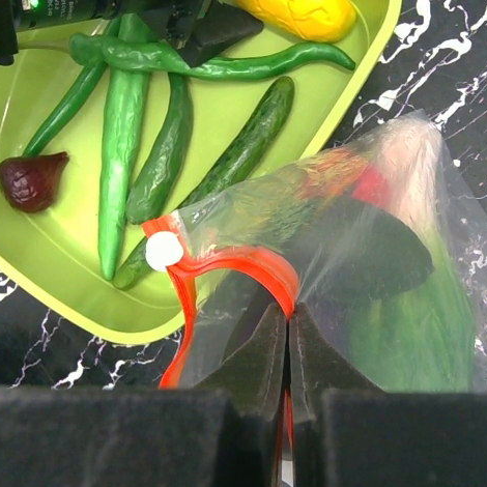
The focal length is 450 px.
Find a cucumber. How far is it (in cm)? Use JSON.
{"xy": [160, 171], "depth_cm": 37.7}
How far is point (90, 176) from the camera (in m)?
0.411
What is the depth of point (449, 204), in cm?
37.1
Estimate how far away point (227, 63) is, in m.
0.377
